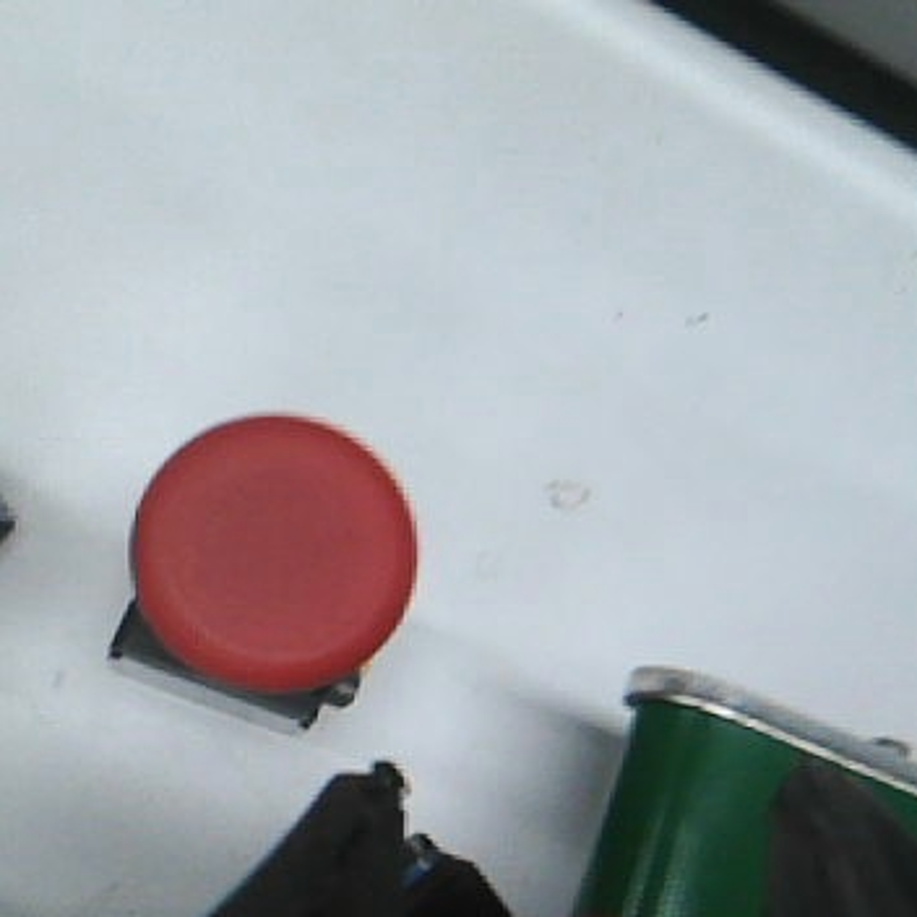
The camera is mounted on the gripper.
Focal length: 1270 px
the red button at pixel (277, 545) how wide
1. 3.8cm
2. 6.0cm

1. 3.8cm

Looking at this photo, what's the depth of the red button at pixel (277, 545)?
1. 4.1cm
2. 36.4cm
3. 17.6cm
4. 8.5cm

3. 17.6cm

